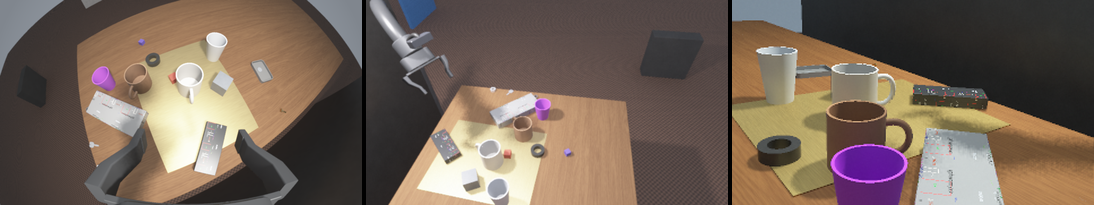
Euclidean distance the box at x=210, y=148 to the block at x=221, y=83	206 millimetres
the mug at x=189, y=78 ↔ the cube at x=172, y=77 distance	63 millimetres
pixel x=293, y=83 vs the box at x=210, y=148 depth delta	94 millimetres
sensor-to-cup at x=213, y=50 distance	452 millimetres
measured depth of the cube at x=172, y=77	477 millimetres
